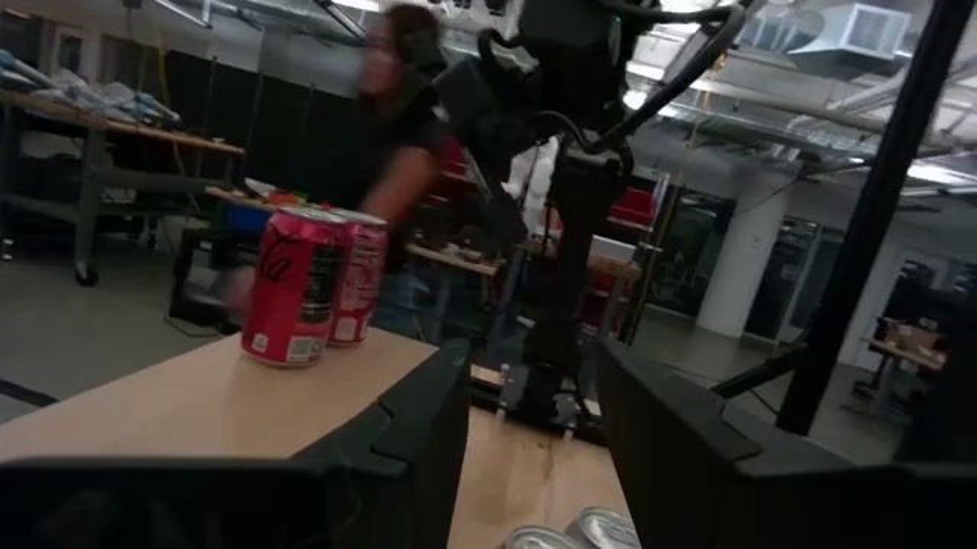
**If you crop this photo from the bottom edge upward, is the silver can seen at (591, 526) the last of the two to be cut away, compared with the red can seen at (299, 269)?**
No.

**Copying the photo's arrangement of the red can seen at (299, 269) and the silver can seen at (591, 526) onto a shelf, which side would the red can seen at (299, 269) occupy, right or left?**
Left.

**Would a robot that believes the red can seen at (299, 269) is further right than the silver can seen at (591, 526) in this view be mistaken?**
Yes.

